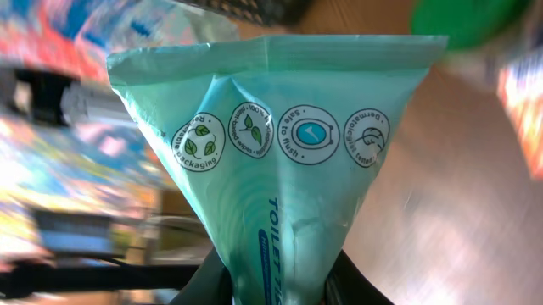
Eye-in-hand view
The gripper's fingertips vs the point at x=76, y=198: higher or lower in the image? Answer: lower
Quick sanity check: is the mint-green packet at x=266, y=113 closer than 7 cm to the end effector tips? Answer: yes
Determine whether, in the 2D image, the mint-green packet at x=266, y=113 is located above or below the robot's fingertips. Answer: above
